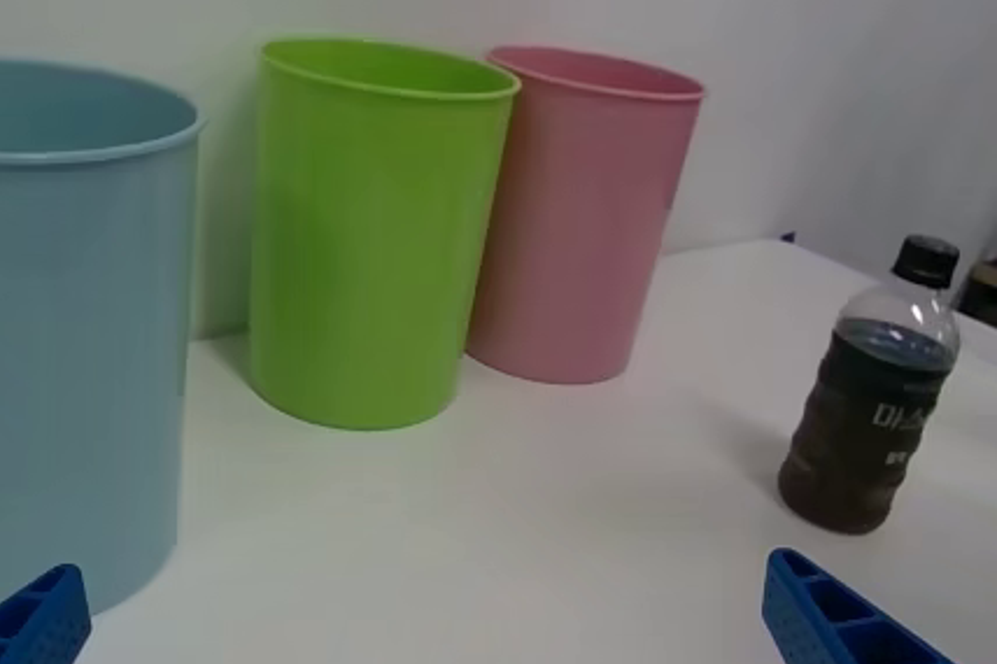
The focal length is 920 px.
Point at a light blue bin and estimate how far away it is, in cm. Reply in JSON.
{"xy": [36, 266], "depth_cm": 31.8}
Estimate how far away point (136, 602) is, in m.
0.40
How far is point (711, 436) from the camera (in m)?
0.62
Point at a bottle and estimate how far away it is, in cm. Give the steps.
Location: (881, 371)
Opposite edges: (815, 523), (939, 241)
Span in pixels = sqrt((939 - 815)^2 + (523 - 241)^2) = 308 px
Physical span: about 17.2 cm
Depth = focal length * physical span / span in pixels = 920 * 17.2 / 308 = 51.4 cm
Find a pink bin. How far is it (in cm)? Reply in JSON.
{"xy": [590, 173], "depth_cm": 57.9}
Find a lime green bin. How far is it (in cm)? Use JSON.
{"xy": [373, 199], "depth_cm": 49.6}
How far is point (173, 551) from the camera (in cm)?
43.5
